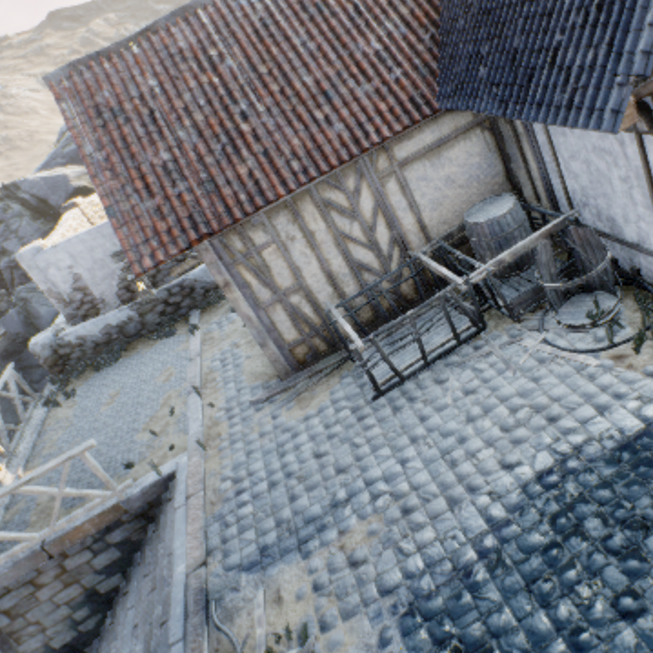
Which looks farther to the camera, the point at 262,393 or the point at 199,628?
the point at 262,393

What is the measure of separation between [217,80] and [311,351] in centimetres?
487

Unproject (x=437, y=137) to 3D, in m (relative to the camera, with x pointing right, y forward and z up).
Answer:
(1.85, 9.20, 3.13)

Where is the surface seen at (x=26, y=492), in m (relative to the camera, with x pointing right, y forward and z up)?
(-4.47, 9.57, -2.45)

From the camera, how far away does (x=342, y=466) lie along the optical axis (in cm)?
793

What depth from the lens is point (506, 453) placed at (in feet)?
21.9

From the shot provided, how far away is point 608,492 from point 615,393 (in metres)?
1.36

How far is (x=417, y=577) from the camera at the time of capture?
602 cm

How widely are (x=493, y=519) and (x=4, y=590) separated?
833 centimetres

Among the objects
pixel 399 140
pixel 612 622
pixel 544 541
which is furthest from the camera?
pixel 399 140

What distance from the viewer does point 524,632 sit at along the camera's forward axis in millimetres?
5048

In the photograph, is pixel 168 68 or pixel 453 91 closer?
pixel 453 91

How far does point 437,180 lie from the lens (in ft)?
31.2

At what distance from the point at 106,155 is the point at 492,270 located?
21.3ft

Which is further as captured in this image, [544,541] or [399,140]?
[399,140]

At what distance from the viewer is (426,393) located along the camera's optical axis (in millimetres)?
8261

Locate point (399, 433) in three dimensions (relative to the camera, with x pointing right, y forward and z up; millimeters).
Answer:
(1016, 7881, -1410)

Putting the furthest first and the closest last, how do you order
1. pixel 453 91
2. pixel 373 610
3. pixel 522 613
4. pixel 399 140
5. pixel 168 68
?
pixel 168 68, pixel 399 140, pixel 453 91, pixel 373 610, pixel 522 613

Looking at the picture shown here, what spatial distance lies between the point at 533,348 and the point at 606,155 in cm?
270

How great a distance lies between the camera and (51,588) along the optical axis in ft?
34.3

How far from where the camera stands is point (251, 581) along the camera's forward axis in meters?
7.15

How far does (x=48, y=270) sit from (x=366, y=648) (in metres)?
13.1

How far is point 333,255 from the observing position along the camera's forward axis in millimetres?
9652
